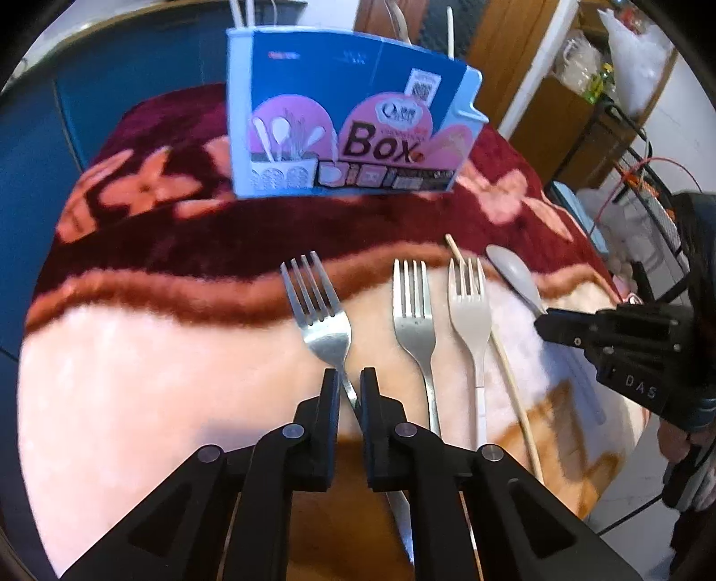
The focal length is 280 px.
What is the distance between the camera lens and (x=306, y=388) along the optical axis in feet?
0.40

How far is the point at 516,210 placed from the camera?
0.738 feet

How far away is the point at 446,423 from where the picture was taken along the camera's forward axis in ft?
0.40

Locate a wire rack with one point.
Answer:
(645, 179)

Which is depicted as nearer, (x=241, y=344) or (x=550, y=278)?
(x=241, y=344)

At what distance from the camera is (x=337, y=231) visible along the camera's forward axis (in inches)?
6.58

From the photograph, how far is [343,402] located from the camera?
121mm

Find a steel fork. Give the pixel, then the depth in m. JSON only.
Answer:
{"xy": [320, 313], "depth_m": 0.134}

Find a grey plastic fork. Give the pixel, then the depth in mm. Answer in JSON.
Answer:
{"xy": [470, 309], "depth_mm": 151}

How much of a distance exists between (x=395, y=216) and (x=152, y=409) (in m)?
0.19

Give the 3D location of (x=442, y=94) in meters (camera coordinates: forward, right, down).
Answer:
(0.126, 0.056, -0.131)

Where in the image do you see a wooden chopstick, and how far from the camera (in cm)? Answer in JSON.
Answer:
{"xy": [512, 383], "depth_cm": 13.7}

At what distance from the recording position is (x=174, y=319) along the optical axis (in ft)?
0.40

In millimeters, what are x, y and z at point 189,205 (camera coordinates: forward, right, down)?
(159, -113, -70)

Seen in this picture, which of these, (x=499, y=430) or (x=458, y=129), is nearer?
(x=499, y=430)

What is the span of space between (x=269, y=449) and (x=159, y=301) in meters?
0.11

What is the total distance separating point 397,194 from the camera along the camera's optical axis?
198 millimetres

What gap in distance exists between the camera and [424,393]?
0.424ft

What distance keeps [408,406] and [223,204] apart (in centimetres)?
16.7

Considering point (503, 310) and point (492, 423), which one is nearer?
point (492, 423)

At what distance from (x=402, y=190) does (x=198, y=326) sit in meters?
0.17
